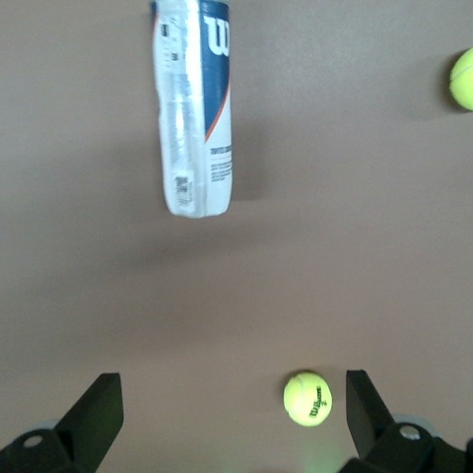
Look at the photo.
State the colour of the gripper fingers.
The gripper fingers are black.
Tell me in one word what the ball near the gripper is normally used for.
Tennis
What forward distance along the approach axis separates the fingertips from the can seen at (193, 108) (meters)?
Approx. 0.191 meters.
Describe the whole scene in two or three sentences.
A Wilson tube in white and blue lies on a plain greyish-beige surface near the top of the view. One tennis ball is near the bottom between the two black gripper fingers, and another is partly cut off at the right edge.
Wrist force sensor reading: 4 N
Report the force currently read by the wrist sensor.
The wrist force sensor reads 4 N.
